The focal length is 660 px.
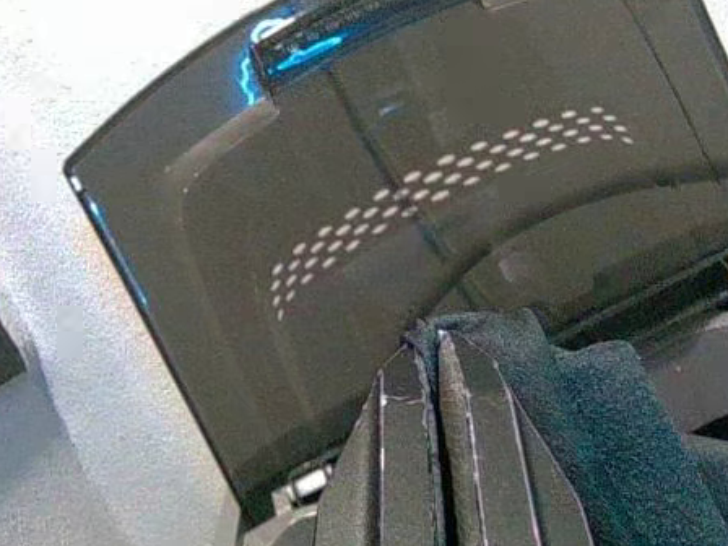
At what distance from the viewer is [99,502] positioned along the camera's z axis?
56.3cm

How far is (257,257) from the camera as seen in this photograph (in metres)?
0.43

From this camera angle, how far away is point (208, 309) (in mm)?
432

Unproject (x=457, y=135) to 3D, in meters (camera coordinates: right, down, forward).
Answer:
(0.063, -0.092, 0.445)

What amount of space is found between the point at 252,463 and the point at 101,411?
0.692ft

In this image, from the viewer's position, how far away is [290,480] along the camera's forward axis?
430 mm

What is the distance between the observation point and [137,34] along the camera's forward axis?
563mm

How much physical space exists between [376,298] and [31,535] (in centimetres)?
29.2

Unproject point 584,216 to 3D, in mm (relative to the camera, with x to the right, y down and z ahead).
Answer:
(154, -39, 462)

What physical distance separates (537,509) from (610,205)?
0.43m

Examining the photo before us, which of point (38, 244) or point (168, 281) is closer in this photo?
point (168, 281)

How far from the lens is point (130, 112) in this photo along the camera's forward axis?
41.7 cm

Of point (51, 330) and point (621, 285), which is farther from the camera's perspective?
point (51, 330)

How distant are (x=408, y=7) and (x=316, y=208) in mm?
143

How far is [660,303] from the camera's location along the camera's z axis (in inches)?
17.53

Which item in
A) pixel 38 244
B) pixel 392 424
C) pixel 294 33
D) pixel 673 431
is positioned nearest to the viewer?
pixel 392 424

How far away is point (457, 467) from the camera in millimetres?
76

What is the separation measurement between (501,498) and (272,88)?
387 mm

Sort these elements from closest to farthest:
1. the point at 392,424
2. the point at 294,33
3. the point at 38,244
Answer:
the point at 392,424, the point at 294,33, the point at 38,244

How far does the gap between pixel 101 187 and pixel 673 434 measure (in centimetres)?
38.9

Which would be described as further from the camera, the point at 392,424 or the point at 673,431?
the point at 673,431

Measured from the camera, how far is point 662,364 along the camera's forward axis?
1.428 feet

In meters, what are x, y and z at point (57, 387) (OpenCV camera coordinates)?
(-0.267, 0.100, 0.565)
